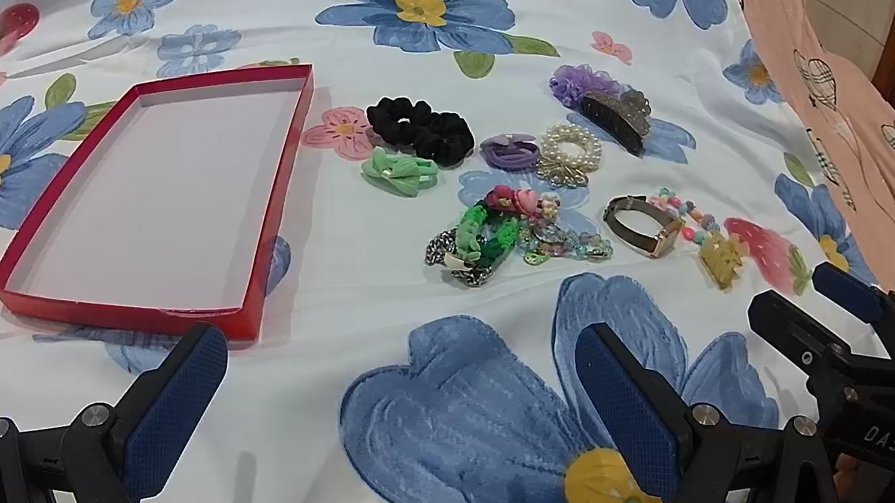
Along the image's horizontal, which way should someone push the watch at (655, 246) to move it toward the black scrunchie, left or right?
left

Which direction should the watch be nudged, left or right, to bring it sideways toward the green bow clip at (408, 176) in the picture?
left

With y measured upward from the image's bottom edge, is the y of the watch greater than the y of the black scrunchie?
no

